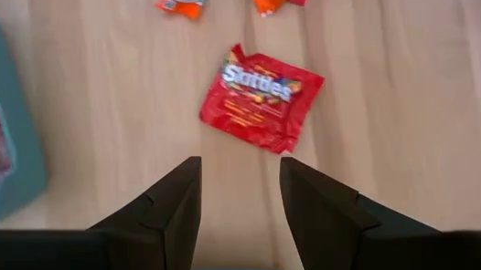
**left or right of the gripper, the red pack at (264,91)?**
From what I can see, right.

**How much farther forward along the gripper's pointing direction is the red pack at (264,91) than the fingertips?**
Roughly 13.9 cm ahead of the tips.

